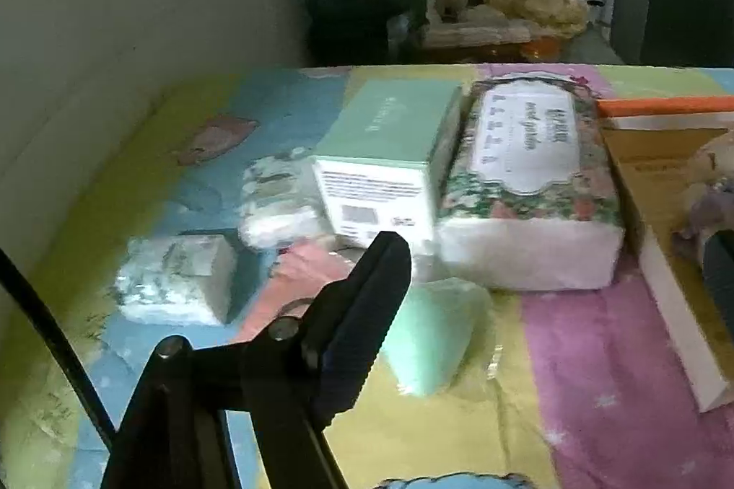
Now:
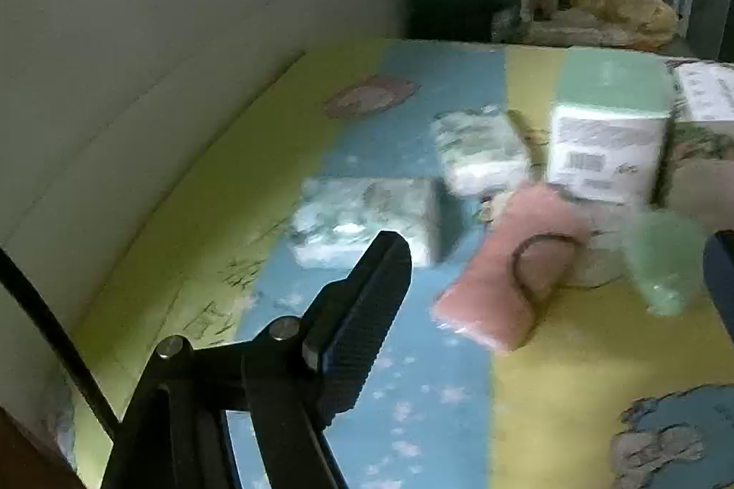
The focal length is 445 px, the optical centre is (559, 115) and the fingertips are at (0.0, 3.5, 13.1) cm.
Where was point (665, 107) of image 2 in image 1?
[427, 154]
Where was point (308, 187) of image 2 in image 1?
[131, 246]
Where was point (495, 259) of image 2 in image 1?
[258, 324]
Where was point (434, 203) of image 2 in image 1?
[225, 261]
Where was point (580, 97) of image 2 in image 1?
[342, 147]
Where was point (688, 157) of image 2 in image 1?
[449, 214]
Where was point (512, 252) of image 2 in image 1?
[273, 317]
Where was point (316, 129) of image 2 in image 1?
[158, 179]
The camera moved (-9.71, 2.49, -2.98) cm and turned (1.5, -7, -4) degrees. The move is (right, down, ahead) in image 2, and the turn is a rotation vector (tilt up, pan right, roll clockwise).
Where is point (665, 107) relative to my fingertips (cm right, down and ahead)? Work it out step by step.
Same point in image 1: (427, 154)
Lens distortion: small
With the camera's turn undone = (427, 154) rotated by (-1.5, 7, 4) degrees = (481, 157)
Parallax in x = 481 - 665 = -184 px
Pixels from centre = 481 - 559 = -78 px
Depth = (focal length * move right - pixels from centre * move ahead) / parallax = (445 * (-9.71) - (-78) * (-2.98)) / (-184) = (-4320.95 - 232.44) / (-184) = -4553.39 / (-184) = 24.7 cm
Right of the camera = (x - centre x) * depth / focal length = (665 - 559) * 24.7 / 445 = 5.9 cm
Down from the camera = (y - centre y) * depth / focal length = (107 - 115) * 24.7 / 445 = -0.4 cm
From the fingertips = (right, down, depth) - fingertips = (5.9, -0.4, 24.7) - (0.0, 3.5, 13.1) = (5.9, -3.9, 11.6) cm
Between the fingers? no
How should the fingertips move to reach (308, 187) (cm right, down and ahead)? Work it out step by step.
Same point in image 1: (131, 246)
Lens distortion: too large to triangulate
Depth ≈ 21.4 cm
Right of the camera ≈ -13.8 cm
Down from the camera ≈ 4.0 cm
From the fingertips = (right, down, depth) - fingertips = (-13.8, 4.0, 21.4) - (0.0, 3.5, 13.1) = (-13.8, 0.5, 8.3) cm
Between the fingers? no
